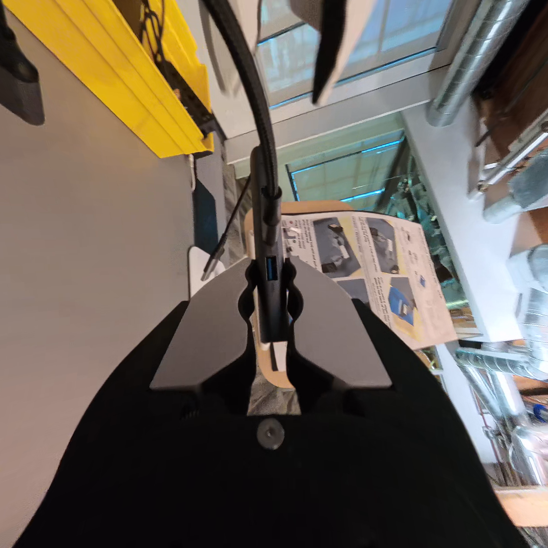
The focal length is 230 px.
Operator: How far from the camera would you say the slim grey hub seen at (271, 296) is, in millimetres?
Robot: 113
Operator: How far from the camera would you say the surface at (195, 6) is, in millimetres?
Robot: 2012
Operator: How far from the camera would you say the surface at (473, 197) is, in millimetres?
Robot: 2496
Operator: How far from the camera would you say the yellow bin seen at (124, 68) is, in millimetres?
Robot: 274
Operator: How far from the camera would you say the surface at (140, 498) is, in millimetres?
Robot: 41
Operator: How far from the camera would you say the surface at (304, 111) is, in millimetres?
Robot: 3142
